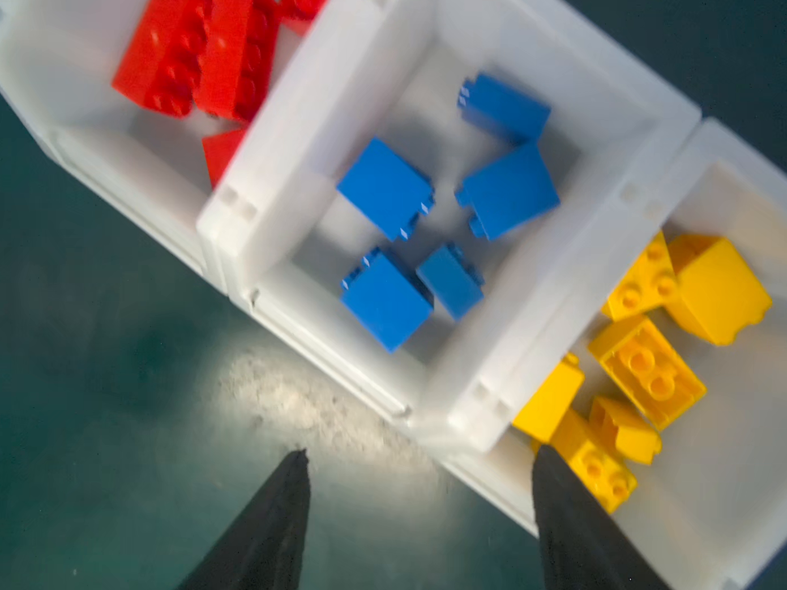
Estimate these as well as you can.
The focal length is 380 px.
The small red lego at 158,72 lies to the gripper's left.
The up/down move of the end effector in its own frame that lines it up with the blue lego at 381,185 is 4 centimetres up.
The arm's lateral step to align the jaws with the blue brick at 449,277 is 2 centimetres to the right.
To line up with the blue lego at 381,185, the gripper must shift left.
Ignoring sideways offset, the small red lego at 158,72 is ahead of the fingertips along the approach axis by 15 centimetres.
